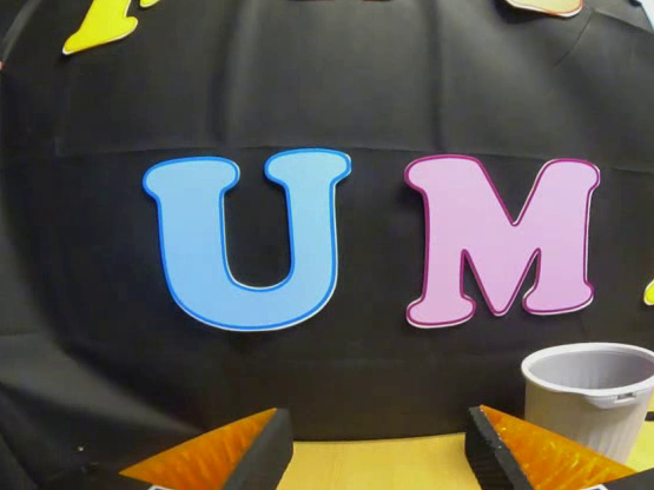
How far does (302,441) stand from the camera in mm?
649

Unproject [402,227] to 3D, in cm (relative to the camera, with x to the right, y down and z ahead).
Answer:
(11.7, -3.0, 57.6)

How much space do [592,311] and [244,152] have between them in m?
0.69

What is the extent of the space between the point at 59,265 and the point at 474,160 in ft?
2.58

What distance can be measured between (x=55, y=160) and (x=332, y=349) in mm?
666

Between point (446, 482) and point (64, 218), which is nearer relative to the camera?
point (446, 482)

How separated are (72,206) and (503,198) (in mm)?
767

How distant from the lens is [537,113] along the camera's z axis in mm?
547

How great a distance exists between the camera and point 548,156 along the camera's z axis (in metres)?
0.55

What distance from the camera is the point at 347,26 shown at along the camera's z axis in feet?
1.85

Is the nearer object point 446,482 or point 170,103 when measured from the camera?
point 446,482

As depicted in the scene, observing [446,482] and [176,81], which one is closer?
[446,482]

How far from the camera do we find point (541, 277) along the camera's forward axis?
0.56 m

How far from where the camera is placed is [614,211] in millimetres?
545

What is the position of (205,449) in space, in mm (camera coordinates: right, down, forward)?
(-46, 82, 112)

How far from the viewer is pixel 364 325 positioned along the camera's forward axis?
23.51 inches

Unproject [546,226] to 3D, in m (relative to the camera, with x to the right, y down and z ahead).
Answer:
(0.363, -0.034, 0.551)

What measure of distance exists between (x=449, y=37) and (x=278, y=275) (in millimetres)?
555

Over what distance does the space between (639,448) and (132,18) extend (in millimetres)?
1354

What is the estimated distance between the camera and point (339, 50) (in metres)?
0.57

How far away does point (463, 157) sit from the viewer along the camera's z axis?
552 mm
